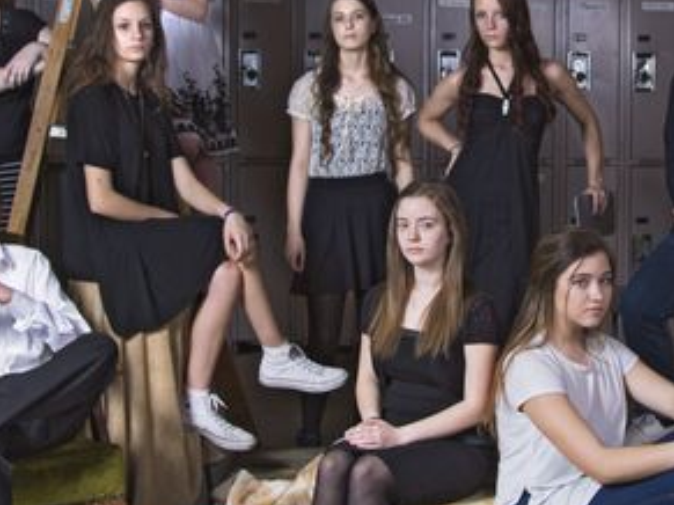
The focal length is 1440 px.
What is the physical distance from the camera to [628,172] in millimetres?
6248

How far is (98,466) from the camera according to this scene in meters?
3.38

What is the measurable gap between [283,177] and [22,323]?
302 centimetres

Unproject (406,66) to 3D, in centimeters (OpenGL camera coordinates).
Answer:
(30, 82, -629)

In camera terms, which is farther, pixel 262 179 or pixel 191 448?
pixel 262 179

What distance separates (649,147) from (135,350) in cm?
320

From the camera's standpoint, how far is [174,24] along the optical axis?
4.35 meters

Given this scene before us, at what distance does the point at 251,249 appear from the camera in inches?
149

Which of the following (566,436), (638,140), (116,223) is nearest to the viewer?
(566,436)

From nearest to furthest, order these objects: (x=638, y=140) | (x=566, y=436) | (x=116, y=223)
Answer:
(x=566, y=436), (x=116, y=223), (x=638, y=140)

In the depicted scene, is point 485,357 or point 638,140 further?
point 638,140

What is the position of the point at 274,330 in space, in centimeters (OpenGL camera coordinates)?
(-17, -21, -388)

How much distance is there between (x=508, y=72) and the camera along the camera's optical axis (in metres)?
4.29

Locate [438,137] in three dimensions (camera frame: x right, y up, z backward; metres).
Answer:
(0.31, 0.35, -4.41)

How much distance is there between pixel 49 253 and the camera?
13.3ft

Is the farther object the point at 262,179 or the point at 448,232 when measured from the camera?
the point at 262,179

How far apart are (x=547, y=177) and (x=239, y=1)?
155 centimetres

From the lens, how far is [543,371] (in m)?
3.03

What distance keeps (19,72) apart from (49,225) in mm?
441

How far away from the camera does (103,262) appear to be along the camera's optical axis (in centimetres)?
372

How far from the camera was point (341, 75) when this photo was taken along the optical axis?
4.27 meters

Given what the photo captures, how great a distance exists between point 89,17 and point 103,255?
0.70m

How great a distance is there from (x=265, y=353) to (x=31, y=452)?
85cm
